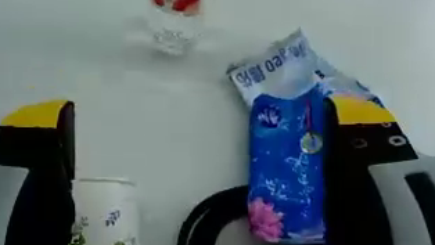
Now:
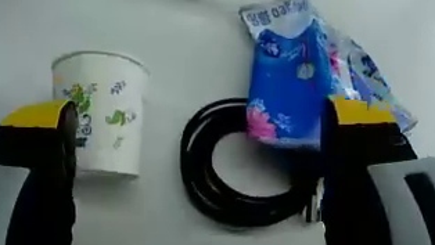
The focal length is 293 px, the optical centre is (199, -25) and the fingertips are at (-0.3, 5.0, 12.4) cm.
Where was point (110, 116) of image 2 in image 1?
out of view
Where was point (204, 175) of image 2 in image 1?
out of view
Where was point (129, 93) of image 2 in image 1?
[125, 220]
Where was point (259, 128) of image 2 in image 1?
[264, 225]
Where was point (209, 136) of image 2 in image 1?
[209, 229]
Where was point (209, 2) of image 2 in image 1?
[191, 58]
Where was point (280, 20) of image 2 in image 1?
[276, 75]
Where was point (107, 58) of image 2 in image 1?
[96, 186]
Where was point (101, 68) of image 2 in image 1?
[91, 198]
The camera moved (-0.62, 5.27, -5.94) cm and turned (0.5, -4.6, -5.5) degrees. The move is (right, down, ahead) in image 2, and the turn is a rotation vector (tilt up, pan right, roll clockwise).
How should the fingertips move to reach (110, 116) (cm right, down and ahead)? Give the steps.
Same point in image 1: out of view, so can't triangulate
Depth by eye ≈ 15.2 cm
Right of the camera ≈ -5.2 cm
Down from the camera ≈ 8.3 cm
Offset = (right, down, depth) - fingertips = (-5.2, 8.3, 15.2) - (-0.3, 5.0, 12.4) = (-4.9, 3.3, 2.8) cm
Is that point where the fingertips would close? no
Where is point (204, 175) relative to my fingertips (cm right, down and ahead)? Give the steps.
Same point in image 1: out of view, so can't triangulate
Depth by eye ≈ 17.1 cm
Right of the camera ≈ 0.4 cm
Down from the camera ≈ 14.0 cm
Offset = (right, down, depth) - fingertips = (0.4, 14.0, 17.1) - (-0.3, 5.0, 12.4) = (0.7, 9.0, 4.7) cm
Is that point where the fingertips would close? no
